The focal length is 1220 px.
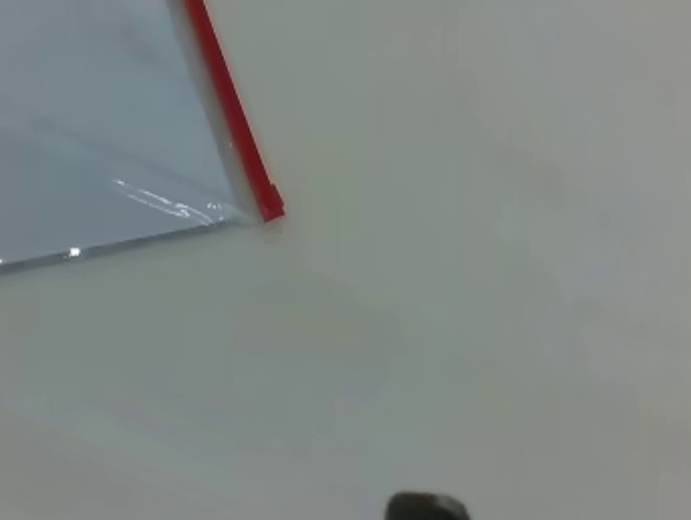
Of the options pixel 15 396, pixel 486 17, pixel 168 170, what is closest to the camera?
pixel 15 396

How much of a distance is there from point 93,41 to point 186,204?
10.5cm

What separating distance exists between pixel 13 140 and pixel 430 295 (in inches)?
8.02

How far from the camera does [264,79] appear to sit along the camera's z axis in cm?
59.8

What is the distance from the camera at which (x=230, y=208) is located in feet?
1.822

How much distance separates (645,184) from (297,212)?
0.168 metres

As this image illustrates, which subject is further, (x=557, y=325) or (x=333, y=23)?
(x=333, y=23)

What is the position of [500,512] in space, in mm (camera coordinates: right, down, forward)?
(61, 101, 500)

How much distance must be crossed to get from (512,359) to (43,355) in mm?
200

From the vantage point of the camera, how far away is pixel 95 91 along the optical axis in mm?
578

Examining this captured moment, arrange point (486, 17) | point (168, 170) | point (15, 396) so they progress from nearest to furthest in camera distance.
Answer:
point (15, 396), point (168, 170), point (486, 17)

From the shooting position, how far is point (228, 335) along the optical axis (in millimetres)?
521

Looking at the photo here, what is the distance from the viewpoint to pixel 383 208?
56.9cm

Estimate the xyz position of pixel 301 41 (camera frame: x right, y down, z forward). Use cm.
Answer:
(-2.2, -11.0, 61.4)

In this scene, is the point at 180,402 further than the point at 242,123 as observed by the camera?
No

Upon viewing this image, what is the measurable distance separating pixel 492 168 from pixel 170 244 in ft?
0.524

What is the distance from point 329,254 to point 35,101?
0.519 ft

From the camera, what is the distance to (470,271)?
0.558 meters

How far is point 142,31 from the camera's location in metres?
0.602

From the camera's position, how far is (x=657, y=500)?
0.514 metres

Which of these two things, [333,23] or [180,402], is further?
[333,23]

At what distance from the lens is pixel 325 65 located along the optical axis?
1.997 feet

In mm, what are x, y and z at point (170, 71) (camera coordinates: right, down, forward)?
(-85, -92, 591)
